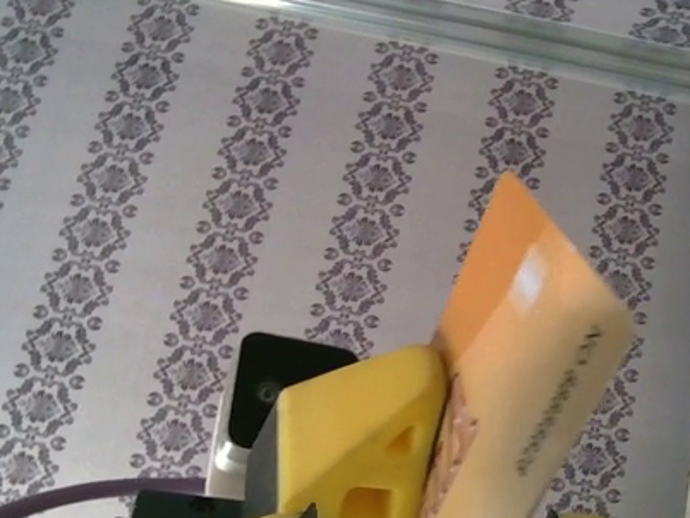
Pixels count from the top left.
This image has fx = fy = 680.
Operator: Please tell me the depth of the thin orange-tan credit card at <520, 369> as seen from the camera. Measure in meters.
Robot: 0.10 meters.
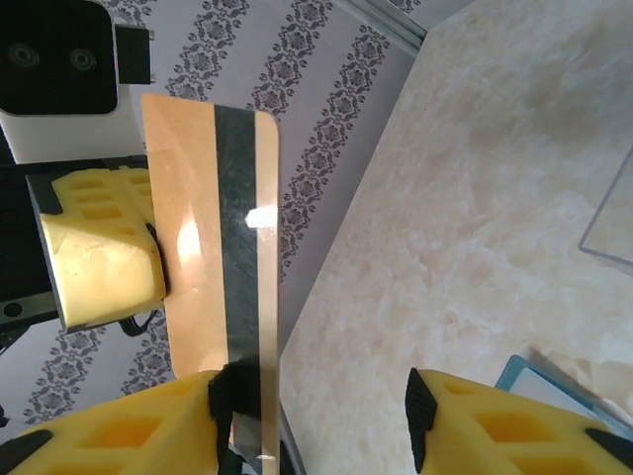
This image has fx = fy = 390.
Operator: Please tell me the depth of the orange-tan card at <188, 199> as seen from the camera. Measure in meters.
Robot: 0.09 meters.
